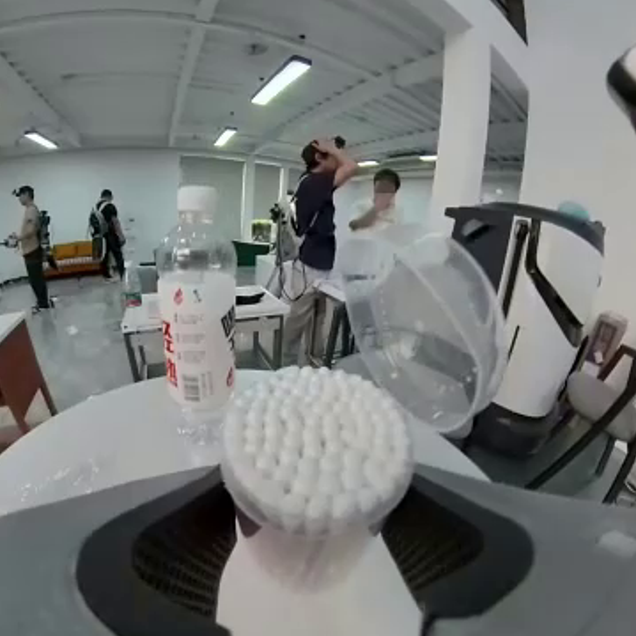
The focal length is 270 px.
- How far does the bottle at [195, 257] lie from the point of view of this shot? Answer in centimetres.
- Roughly 18.3 cm
- is the bottle at [195, 257] thinner than 10 cm across
- Yes
